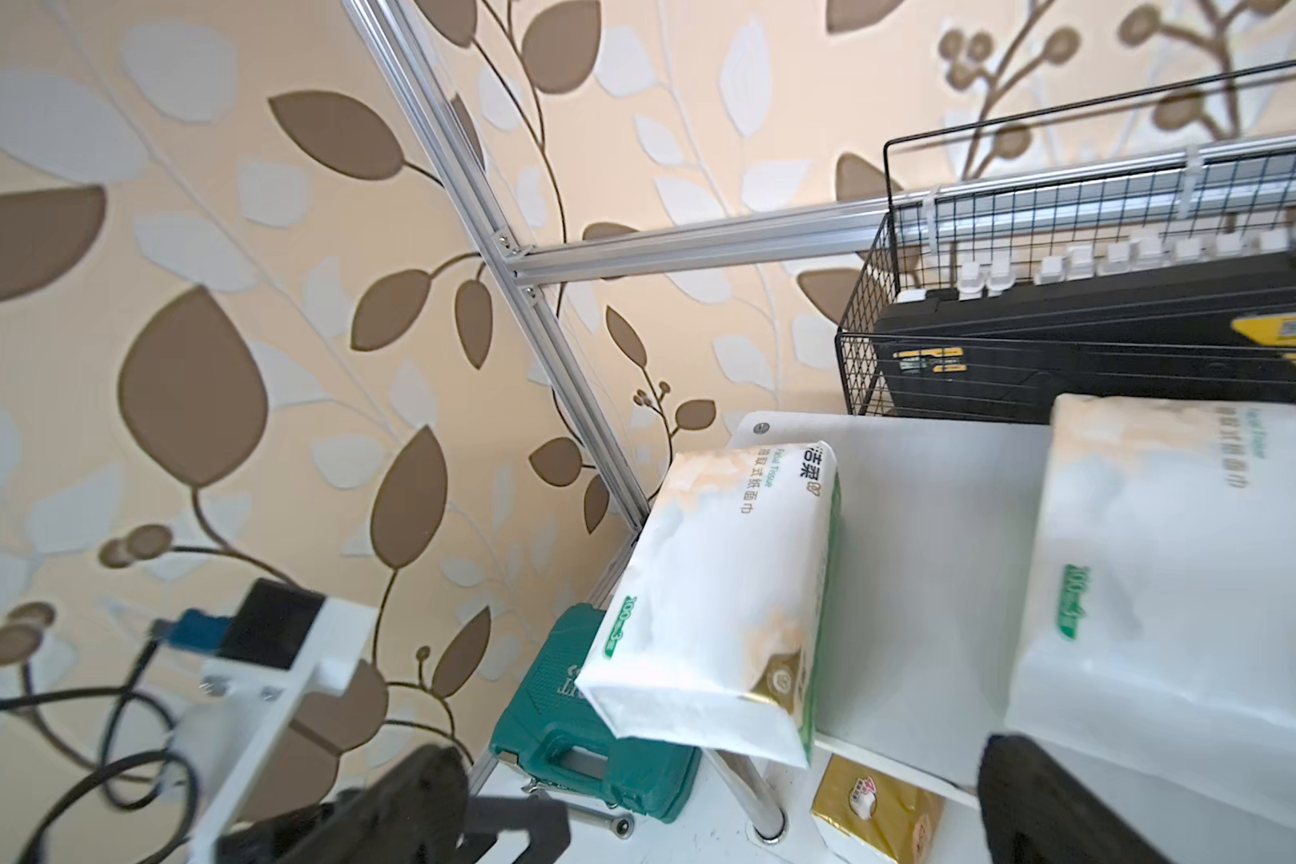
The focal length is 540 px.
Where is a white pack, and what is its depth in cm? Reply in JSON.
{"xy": [700, 658], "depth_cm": 19.7}
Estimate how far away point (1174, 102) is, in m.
0.320
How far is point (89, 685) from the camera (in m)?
0.416
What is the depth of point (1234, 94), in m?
0.307
